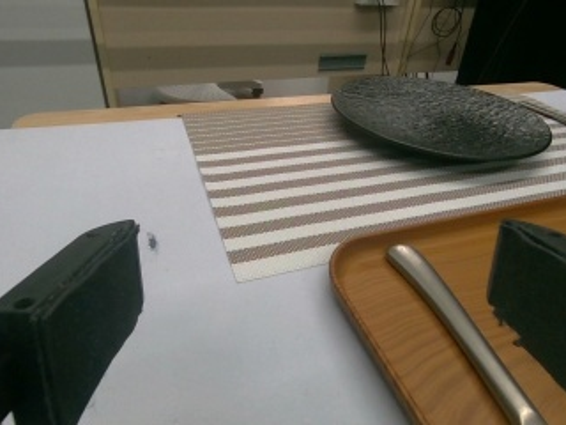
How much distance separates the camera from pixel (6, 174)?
280 mm
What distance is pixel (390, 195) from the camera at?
291 mm
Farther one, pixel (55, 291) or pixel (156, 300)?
pixel (156, 300)
